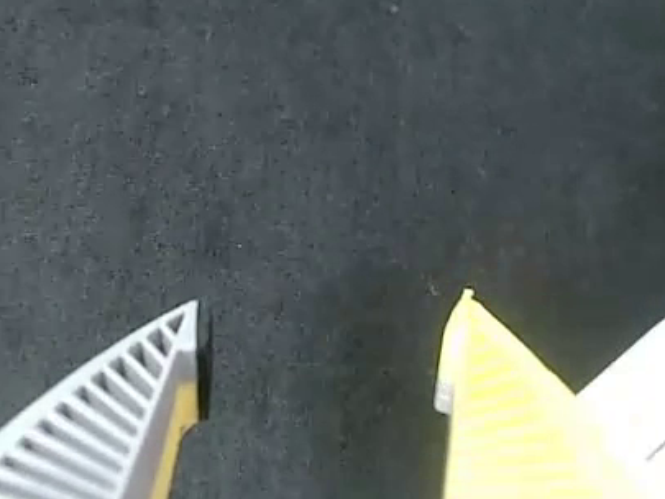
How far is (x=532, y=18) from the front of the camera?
0.638 feet

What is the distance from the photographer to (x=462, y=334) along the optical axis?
0.111 m

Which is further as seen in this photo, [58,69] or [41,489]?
[58,69]

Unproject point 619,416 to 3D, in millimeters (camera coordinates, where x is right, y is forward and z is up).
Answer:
(55, 156, -32)

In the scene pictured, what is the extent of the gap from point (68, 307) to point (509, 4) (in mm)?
135

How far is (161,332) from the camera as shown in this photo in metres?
0.114

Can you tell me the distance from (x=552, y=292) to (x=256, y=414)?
7.4 centimetres

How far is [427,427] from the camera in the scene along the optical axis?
0.174 metres

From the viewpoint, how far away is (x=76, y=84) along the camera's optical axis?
0.188m

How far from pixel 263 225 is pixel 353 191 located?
0.024m

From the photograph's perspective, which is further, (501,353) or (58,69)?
(58,69)

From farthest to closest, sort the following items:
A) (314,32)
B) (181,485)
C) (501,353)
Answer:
1. (314,32)
2. (181,485)
3. (501,353)

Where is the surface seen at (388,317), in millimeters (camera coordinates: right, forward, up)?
(13, 178, -16)

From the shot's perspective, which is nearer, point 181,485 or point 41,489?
point 41,489

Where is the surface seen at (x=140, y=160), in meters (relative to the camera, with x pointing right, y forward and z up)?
(-0.048, 0.184, 0.023)

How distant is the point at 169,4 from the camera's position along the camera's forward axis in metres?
0.193

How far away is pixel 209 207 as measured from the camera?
0.598ft

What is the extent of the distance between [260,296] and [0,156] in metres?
0.077

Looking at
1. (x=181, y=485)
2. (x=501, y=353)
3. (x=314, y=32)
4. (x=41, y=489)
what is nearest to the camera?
(x=41, y=489)

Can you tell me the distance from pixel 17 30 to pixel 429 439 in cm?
14.7

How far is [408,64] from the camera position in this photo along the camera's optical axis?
191 mm

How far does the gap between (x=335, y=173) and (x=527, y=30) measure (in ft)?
0.201

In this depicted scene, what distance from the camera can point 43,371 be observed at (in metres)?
0.173
